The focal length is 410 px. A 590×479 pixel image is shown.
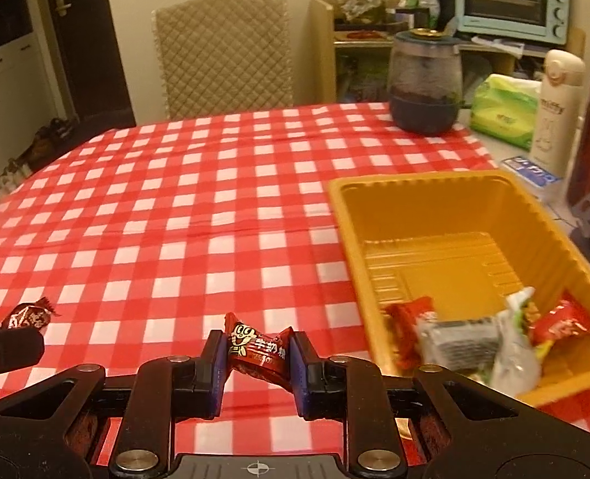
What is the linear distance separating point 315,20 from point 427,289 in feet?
3.81

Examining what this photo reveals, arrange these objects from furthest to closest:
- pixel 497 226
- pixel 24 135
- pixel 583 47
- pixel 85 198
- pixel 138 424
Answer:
pixel 24 135 > pixel 583 47 > pixel 85 198 > pixel 497 226 > pixel 138 424

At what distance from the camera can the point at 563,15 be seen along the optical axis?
1038 millimetres

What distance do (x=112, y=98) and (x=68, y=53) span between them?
55.1 centimetres

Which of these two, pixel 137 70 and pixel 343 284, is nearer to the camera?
pixel 343 284

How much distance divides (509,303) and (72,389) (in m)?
0.34

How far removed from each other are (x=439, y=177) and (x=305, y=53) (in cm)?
117.6

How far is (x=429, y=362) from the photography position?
0.914 ft

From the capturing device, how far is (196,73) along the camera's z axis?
48.13 inches

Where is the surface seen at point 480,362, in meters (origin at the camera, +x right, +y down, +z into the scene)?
(0.142, 0.092, 0.281)

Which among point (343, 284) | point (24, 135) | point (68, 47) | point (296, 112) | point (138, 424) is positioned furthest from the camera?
point (68, 47)

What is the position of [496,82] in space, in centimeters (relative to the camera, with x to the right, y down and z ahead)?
(35.6, -27.0, 62.2)

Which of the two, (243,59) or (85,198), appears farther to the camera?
(243,59)

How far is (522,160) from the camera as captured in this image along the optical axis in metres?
0.52

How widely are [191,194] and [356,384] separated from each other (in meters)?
0.48

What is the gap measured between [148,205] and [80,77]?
119.98 inches

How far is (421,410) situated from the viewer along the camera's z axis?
82mm

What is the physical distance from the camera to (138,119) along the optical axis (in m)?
1.55

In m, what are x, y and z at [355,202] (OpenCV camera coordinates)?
(0.062, -0.037, 0.417)

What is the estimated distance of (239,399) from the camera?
11.67 inches

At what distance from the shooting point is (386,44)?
1.07 metres

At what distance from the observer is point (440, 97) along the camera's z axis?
602 millimetres

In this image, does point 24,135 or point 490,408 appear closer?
point 490,408
